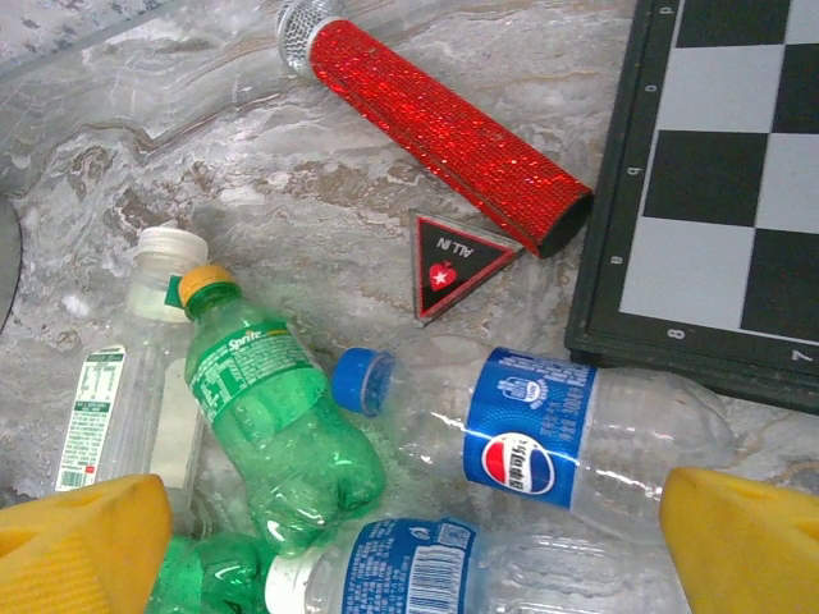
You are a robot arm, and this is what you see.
Quick one: tapping the red heart to move it nearer the white cap at 160,239. left or right side, as seen in the image?
A) right
B) left
A

If I put my fingers on the right side of the green Sprite bottle at 311,470, from the camera's view, are they between the green Sprite bottle at 311,470 and the white cap at 160,239?
A) yes
B) no
B

If paint floods the photo upward from the bottom, does the green Sprite bottle at 311,470 stay clear of it longer than the red heart?
A) yes
B) no
B

The arm must reach the green Sprite bottle at 311,470, starting from the glittery red cylinder at 518,188; which direction across the image is that, right or left?
A) left
B) right
A

Moving the black-and-white checkerboard at 698,284 which way, left or right, would make it more off-centre in the picture?
A) left
B) right
B

